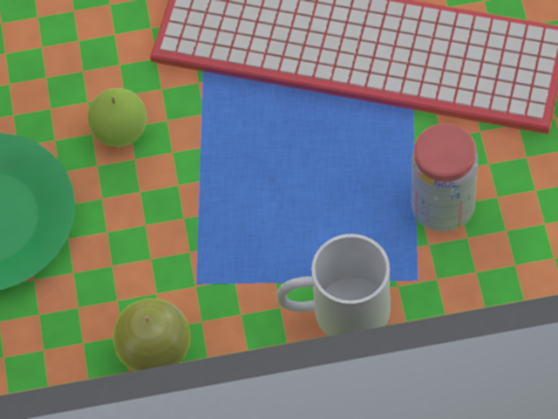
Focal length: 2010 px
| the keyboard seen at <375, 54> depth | 2.15 metres |
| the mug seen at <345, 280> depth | 2.03 metres |
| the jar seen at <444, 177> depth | 1.96 metres |
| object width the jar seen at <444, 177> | 0.06 metres |
